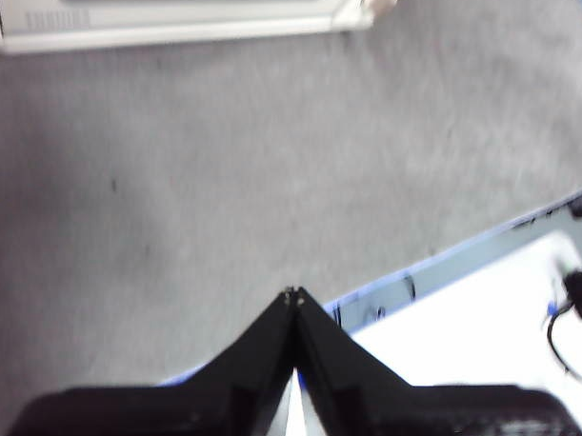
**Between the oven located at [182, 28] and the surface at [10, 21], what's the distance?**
12.3 cm

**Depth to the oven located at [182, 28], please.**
35.7 cm

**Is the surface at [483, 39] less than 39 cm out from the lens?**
no

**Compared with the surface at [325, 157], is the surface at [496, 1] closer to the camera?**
no

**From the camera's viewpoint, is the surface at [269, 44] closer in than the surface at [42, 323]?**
no

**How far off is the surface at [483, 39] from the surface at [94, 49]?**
52.1 cm

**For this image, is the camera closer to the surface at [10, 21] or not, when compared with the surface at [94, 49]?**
yes

